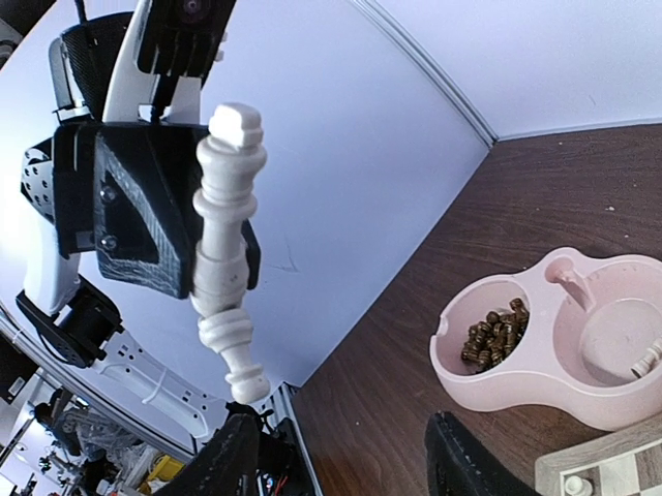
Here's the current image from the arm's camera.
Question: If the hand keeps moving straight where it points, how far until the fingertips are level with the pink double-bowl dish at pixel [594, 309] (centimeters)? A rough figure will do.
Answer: About 17 cm, forward only.

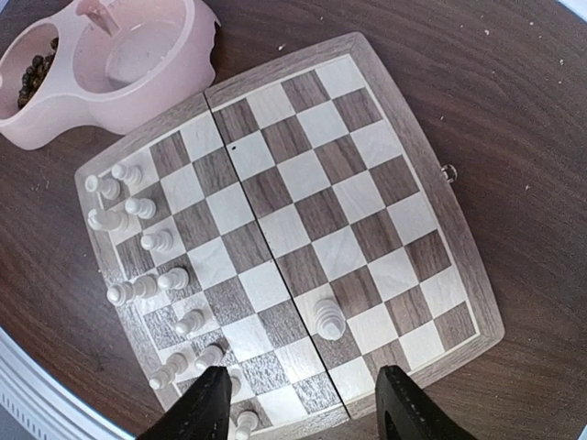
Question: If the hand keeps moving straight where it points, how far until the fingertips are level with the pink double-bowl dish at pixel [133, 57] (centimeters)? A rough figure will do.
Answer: About 24 cm, forward only.

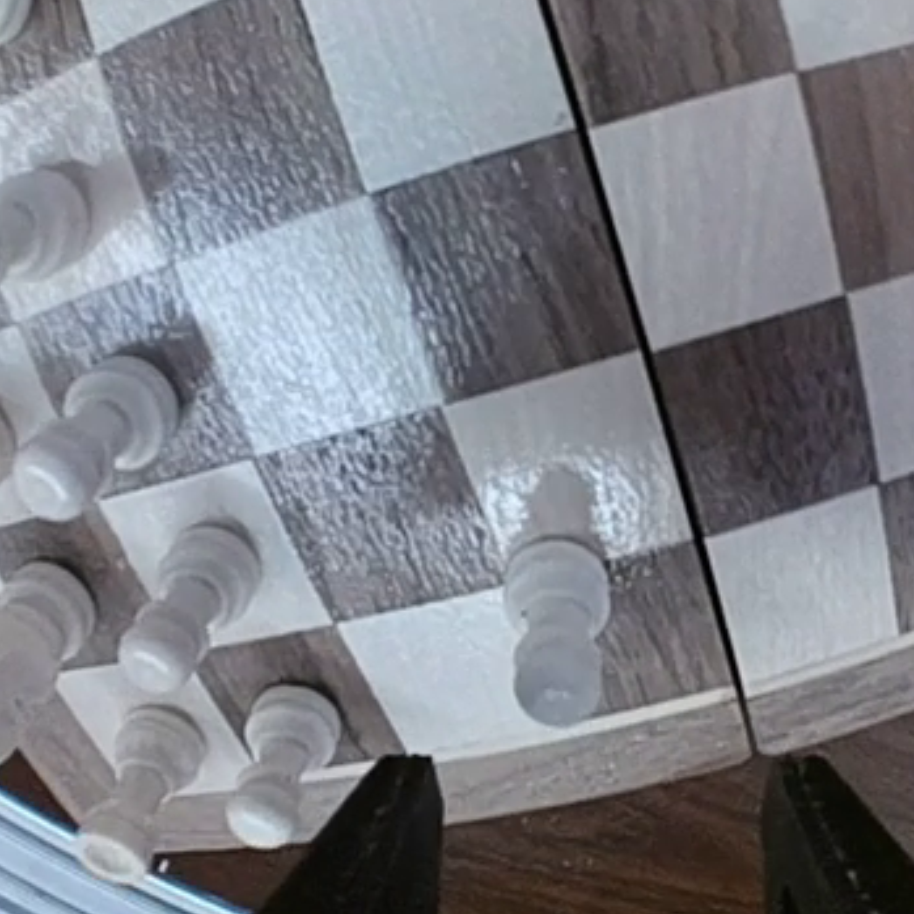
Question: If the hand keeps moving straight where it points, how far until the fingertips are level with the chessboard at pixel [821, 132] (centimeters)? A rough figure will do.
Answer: About 5 cm, forward only.

